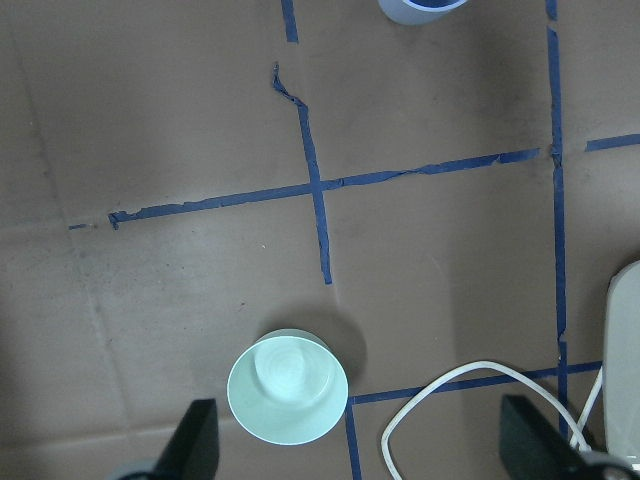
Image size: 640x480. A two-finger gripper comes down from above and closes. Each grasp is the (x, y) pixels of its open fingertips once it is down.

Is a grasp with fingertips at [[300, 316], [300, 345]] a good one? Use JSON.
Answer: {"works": true}

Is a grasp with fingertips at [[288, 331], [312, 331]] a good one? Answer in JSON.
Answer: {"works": false, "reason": "too_narrow"}

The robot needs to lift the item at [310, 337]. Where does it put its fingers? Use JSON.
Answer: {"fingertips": [[298, 344], [303, 318]]}

